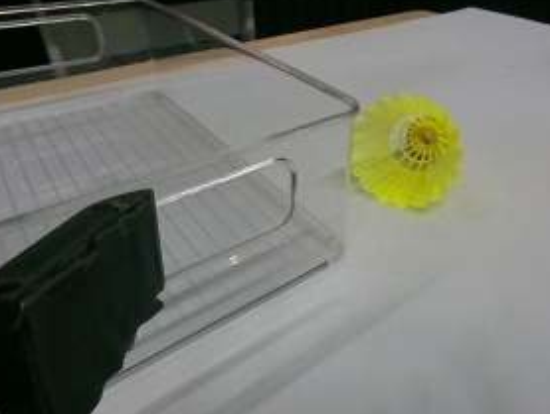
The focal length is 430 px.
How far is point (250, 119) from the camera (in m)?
0.247
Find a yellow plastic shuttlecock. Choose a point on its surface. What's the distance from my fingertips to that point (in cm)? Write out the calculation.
Where the fingertips would meet: pixel (369, 221), depth ≈ 11.4 cm
Yellow plastic shuttlecock: pixel (406, 147), depth ≈ 25.5 cm
Forward = object depth − fingertip depth = 25.5 − 11.4 = 14.1 cm
Right of the fingertips ≈ 3.4 cm
Down from the fingertips ≈ -3.4 cm
Straight-line distance = √(forward² + right² + down²) = √(14.1² + 3.4² + (-3.4)²) = 14.9 cm
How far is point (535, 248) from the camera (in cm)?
22.4
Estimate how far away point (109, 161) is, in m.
0.277
